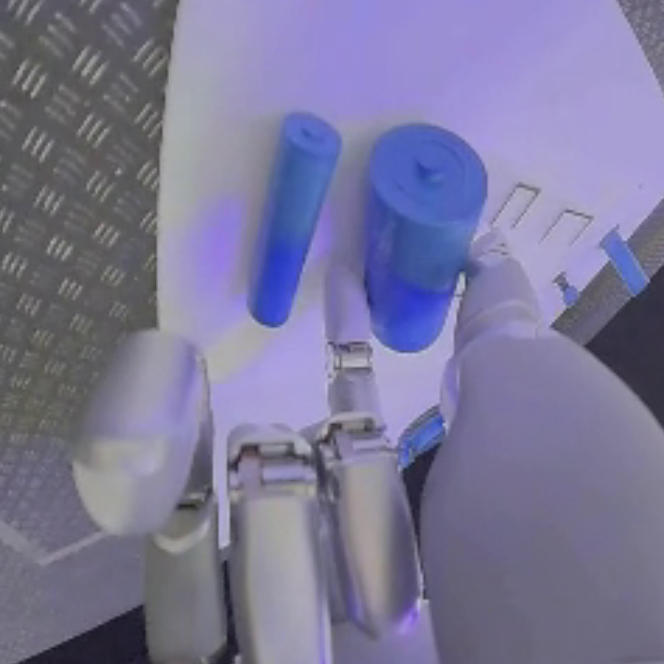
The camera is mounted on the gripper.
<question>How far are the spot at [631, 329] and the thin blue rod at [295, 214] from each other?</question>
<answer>32.5 inches</answer>
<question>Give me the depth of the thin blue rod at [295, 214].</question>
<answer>3.7 inches</answer>
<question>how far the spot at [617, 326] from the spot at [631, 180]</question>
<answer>24.2 inches</answer>
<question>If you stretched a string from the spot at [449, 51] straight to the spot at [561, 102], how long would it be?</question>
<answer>2.5 inches</answer>
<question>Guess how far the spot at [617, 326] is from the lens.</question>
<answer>25.6 inches</answer>
